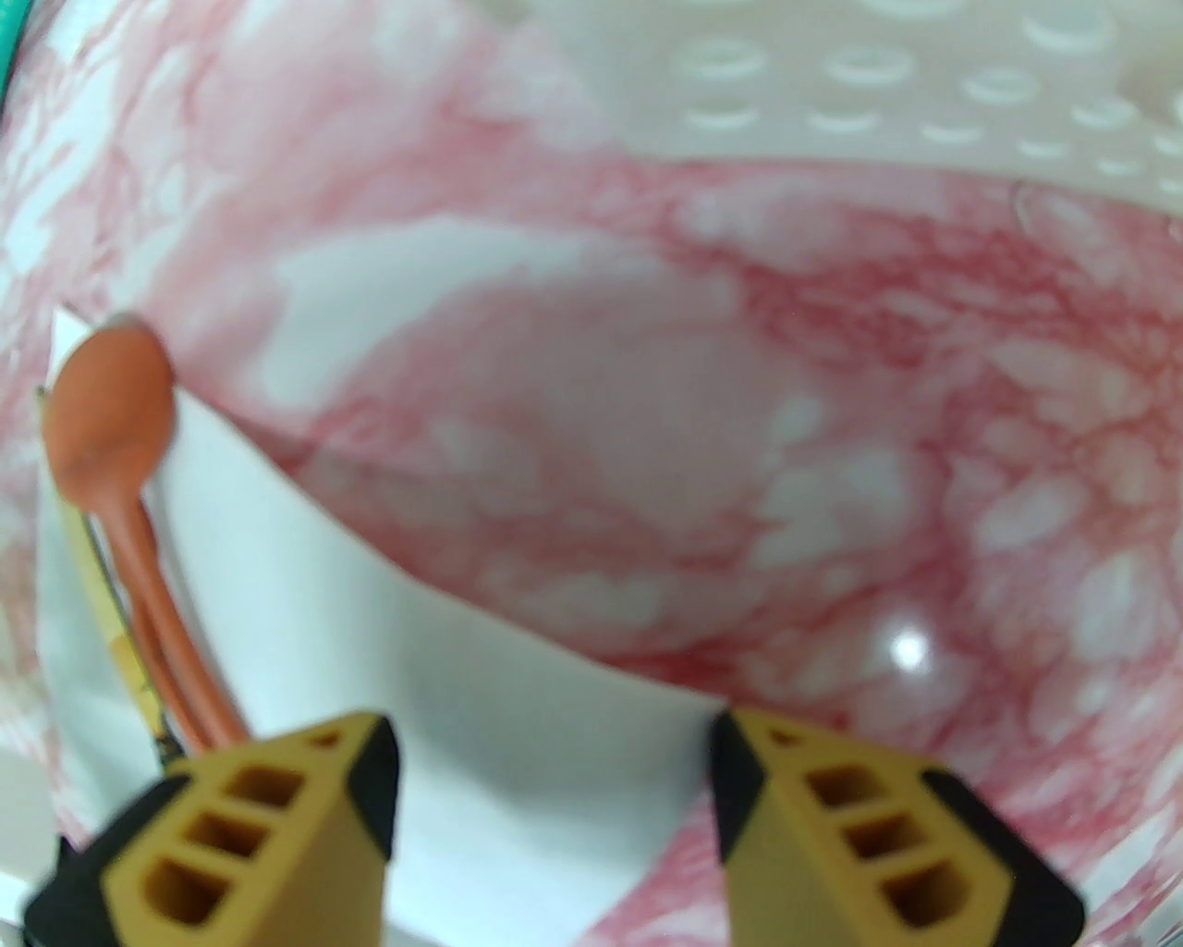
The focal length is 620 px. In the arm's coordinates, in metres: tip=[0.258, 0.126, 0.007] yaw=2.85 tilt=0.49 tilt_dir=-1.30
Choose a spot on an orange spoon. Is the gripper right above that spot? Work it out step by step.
Orange spoon: pixel (108, 422)
Going straight down, the gripper lands at: (582, 727)
Error right in the image ≈ -0.101 m
Error up in the image ≈ 0.053 m
Image right, in the arm's axes = (cos(yaw), sin(yaw)) = (cos(2.85), sin(2.85)) = (-0.958, 0.287)
Image up, in the arm's axes = (-sin(yaw), cos(yaw)) = (-0.287, -0.958)
Move = error right × image right + error up × image up = -0.101 × (-0.958, 0.287) + 0.053 × (-0.287, -0.958) = (0.082, -0.080) m
Goal = tip + move = (0.258, 0.126) + (0.082, -0.080) = (0.340, 0.046) m
Length of the move = √(0.082² + (-0.080)²) = 0.115 m
Lined up (within 0.02 m)? 0.115 ≥ 0.02, so no
